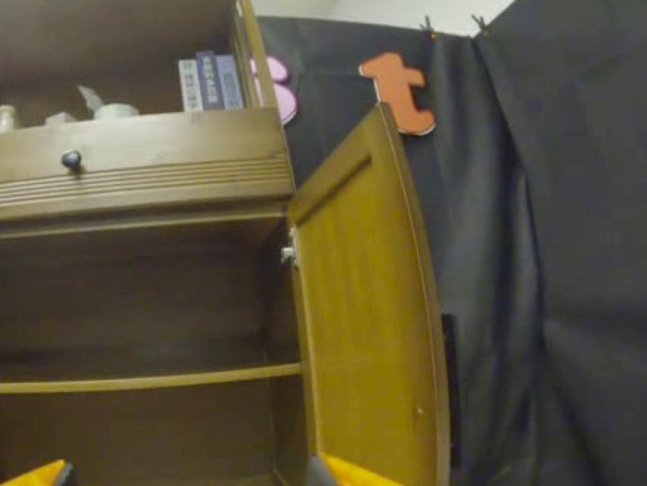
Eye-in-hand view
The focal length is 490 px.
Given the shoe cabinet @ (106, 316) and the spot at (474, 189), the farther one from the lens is the spot at (474, 189).
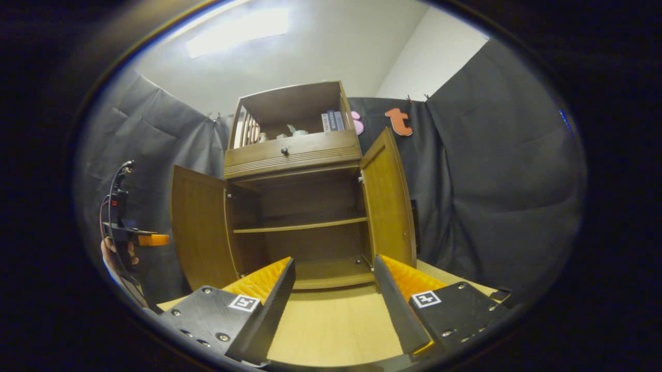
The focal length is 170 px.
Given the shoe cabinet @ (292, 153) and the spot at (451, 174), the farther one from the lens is the spot at (451, 174).
